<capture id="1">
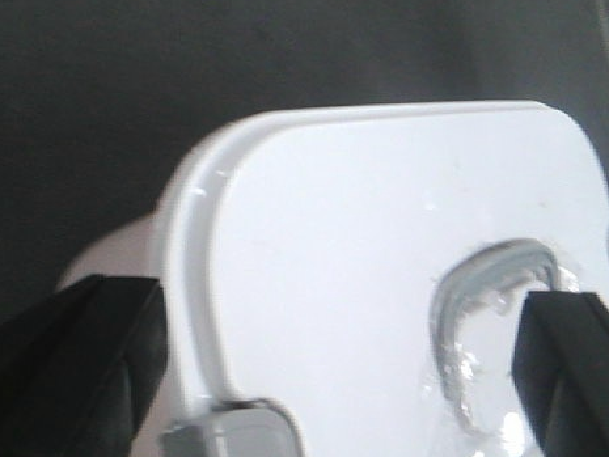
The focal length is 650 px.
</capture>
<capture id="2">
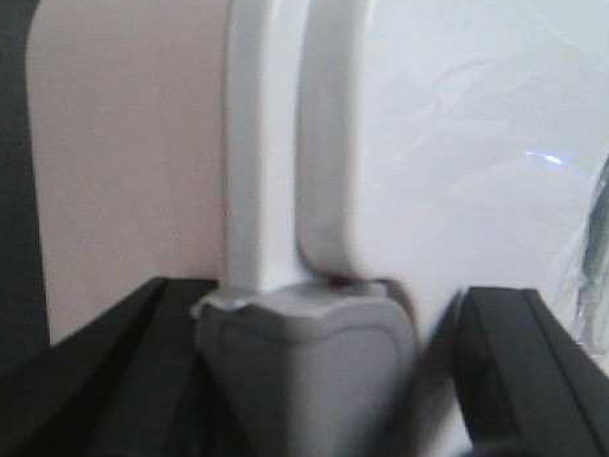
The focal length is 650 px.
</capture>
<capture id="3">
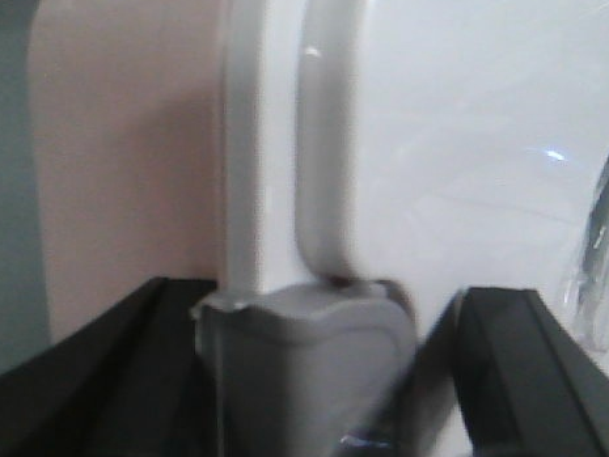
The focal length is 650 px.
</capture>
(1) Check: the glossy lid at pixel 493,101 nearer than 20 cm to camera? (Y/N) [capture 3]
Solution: Y
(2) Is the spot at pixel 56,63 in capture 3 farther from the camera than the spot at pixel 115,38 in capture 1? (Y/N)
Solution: N
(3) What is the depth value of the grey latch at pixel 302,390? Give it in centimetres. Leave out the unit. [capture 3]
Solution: 9
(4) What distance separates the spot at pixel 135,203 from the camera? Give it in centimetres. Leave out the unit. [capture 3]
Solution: 11
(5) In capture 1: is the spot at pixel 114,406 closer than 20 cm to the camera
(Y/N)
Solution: Y
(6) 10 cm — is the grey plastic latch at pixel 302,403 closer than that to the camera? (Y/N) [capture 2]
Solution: Y
